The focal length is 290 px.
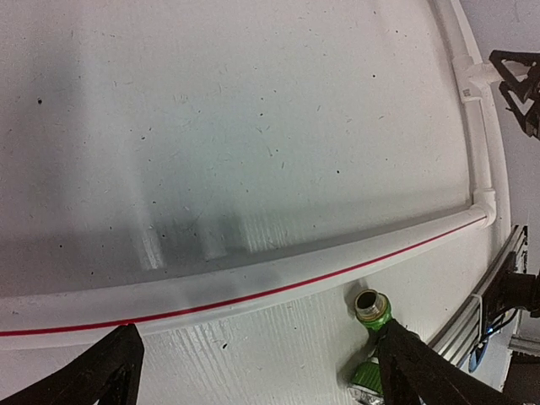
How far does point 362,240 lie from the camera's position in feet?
0.69

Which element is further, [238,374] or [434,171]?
[434,171]

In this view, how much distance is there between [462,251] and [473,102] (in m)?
0.22

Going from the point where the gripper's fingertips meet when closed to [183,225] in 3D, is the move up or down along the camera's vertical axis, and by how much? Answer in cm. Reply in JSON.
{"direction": "up", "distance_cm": 3.7}

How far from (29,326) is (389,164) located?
279mm

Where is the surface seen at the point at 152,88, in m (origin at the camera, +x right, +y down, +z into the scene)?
(-0.060, -0.059, 0.141)

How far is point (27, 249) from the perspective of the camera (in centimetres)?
10.8

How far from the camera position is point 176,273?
14.5 cm

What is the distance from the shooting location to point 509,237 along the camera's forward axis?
1.434ft

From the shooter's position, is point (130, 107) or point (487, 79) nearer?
point (130, 107)

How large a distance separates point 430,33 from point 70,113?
0.42 metres

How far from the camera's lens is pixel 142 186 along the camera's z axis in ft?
0.45

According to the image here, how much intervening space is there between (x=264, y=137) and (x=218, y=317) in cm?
11.0

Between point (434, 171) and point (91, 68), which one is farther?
point (434, 171)

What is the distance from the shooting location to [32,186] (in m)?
0.11

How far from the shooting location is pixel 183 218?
0.15 meters

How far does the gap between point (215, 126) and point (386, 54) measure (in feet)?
0.65

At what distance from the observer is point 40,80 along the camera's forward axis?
0.365 feet

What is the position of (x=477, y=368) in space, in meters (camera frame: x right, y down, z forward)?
(0.394, 0.314, 0.360)

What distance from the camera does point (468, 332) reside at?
307mm

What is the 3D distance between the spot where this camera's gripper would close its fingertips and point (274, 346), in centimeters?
9.0

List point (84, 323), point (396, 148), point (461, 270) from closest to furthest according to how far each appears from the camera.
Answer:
point (84, 323), point (396, 148), point (461, 270)

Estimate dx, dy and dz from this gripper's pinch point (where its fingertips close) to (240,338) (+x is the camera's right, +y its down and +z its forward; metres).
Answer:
(-0.014, 0.034, 0.066)

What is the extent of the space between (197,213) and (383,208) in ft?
0.50

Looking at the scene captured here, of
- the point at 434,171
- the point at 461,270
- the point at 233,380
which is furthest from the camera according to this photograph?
the point at 461,270

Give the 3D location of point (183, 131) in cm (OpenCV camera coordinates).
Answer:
(-4.3, -3.6, 15.0)

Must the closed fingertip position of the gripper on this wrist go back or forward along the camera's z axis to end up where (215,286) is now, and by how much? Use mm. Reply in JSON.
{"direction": "forward", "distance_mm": 61}
